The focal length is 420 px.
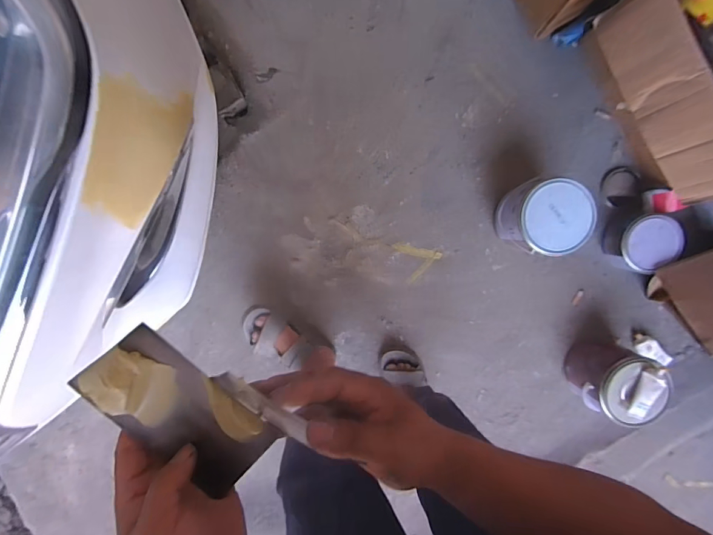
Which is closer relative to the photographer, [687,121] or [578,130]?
[687,121]

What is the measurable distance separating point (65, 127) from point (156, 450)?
0.316m

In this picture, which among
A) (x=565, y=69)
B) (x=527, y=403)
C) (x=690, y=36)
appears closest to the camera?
(x=690, y=36)

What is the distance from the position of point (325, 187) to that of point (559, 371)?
0.757 m

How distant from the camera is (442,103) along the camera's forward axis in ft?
3.292

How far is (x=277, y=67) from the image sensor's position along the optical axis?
1007 mm

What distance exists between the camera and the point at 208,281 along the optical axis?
104.0 centimetres

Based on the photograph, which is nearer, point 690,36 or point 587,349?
point 690,36

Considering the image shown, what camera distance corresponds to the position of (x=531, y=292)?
1058 mm

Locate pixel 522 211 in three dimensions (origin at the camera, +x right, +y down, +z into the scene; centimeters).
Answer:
(34.8, -11.8, 87.8)

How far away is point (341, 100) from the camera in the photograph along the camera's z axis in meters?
0.989

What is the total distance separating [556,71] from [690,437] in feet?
3.501

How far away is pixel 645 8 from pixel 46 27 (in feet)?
2.735

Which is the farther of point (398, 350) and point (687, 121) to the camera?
point (398, 350)

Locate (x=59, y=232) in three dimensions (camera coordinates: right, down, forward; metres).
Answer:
(-0.310, -0.036, 0.437)

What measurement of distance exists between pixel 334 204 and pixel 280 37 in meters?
0.409

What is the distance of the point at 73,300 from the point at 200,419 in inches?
11.84

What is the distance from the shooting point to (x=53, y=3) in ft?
1.196

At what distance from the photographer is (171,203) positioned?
0.675 metres

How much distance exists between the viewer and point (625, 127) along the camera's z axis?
1.011 metres

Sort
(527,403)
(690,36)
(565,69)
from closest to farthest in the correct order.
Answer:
(690,36) → (565,69) → (527,403)

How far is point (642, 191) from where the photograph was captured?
1.050m

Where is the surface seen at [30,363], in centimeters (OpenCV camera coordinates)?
(-37.4, 11.0, 48.0)
